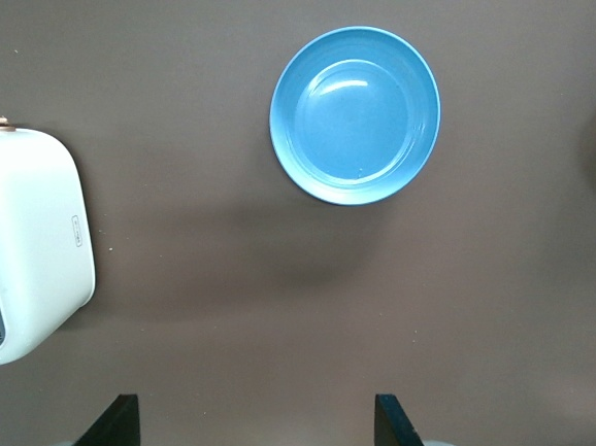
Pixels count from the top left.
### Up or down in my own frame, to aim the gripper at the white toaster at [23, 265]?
Up

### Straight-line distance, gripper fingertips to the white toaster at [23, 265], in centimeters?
Approx. 32.0 centimeters

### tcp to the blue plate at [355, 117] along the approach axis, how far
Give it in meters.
Approx. 0.333 meters

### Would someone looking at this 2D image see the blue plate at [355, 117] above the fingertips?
Yes

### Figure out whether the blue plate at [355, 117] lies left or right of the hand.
Right

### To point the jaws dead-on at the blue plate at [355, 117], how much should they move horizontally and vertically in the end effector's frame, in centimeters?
9.5 centimeters right, then 19.5 centimeters up

